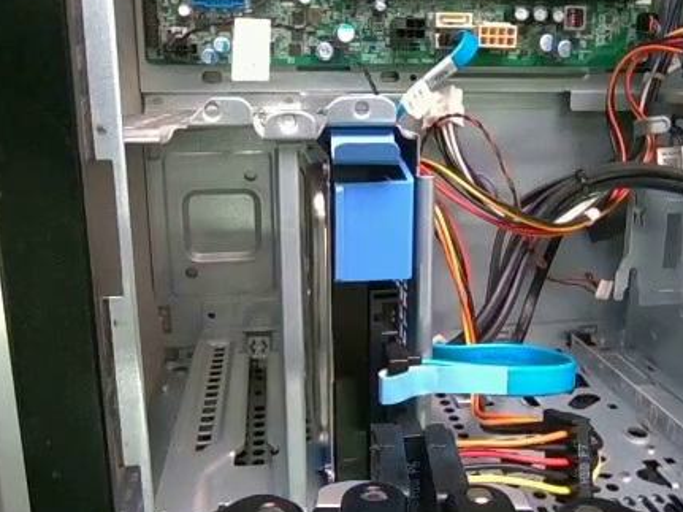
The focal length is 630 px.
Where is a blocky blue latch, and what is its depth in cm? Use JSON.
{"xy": [374, 183], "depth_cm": 16.2}
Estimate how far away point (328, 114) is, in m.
0.15
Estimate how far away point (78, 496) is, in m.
0.15
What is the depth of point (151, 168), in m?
0.30
